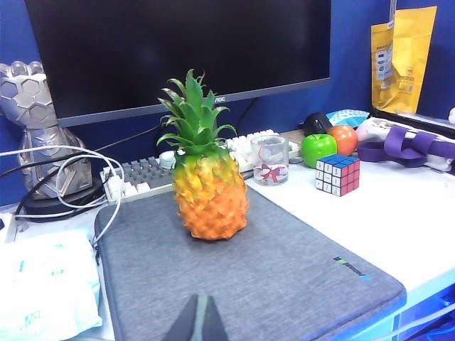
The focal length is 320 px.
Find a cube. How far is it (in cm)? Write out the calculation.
Position in the image: (337, 170)
Edges: (316, 173), (359, 176)
Size in the image = √((359 - 316)² + (176 - 173)²) = 43 px
True size ≈ 7.9 cm
Depth = focal length × true size / size in the image = 320 × 7.9 / 43 = 58.8 cm
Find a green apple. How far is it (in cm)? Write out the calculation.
Position in the image: (318, 145)
Edges: (302, 157), (332, 137)
Size in the image = √((332 - 302)² + (157 - 137)²) = 36 px
True size ≈ 8.0 cm
Depth = focal length × true size / size in the image = 320 × 8.0 / 36 = 71.1 cm
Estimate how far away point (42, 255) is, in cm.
40.4
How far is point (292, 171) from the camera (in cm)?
73.5
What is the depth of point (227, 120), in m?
0.853
